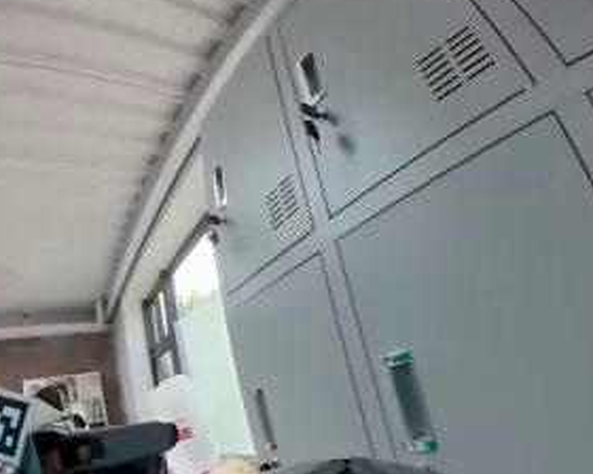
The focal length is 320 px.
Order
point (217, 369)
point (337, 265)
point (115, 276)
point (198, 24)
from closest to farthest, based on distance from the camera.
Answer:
point (337, 265) < point (198, 24) < point (217, 369) < point (115, 276)

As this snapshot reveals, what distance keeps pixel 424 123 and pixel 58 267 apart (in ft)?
12.966

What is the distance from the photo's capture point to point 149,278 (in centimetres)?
333.1

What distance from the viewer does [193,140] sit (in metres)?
1.961

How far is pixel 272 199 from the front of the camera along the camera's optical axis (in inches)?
20.03

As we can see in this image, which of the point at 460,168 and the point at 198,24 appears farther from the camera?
the point at 198,24

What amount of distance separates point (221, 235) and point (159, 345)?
3.252 metres

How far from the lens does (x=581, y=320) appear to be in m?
0.176

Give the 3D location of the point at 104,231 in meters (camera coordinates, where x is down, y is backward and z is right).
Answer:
(-0.101, -2.892, -1.801)

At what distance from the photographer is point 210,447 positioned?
1.325m

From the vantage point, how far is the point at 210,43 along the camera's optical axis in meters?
1.644

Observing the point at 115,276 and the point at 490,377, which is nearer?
the point at 490,377

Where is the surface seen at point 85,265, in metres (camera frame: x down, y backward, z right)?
(0.233, -3.292, -2.322)

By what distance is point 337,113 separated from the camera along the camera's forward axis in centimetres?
41.3

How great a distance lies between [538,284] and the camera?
20.7 cm

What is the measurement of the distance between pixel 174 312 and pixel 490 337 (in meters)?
3.309

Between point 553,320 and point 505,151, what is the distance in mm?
149

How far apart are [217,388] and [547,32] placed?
2621mm

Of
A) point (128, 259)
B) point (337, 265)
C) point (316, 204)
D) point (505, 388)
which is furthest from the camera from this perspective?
point (128, 259)

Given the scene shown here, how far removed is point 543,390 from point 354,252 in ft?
0.789

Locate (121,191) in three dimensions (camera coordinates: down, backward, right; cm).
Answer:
(-39.5, -250.2, -139.3)

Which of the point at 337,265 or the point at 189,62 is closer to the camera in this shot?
the point at 337,265

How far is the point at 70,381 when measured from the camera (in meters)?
3.454
